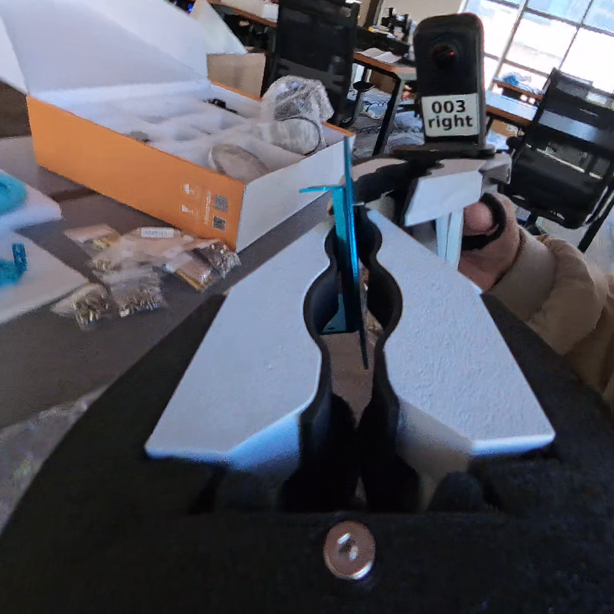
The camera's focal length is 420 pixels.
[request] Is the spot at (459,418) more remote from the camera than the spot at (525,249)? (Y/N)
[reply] N
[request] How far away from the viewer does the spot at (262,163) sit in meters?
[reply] 0.566 metres
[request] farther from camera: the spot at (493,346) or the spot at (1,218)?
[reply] the spot at (1,218)
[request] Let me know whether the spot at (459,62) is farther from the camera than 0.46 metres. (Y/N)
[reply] N
